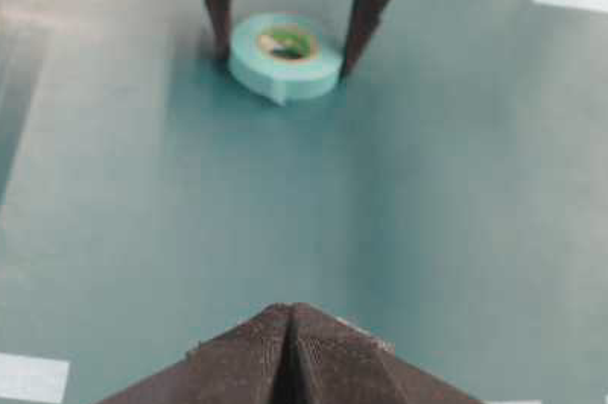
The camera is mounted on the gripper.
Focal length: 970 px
A grasp on the tape at pixel 285,59 requires a jaw opening of about 53mm.
The camera sees the tape at pixel 285,59 at a depth of 448mm.
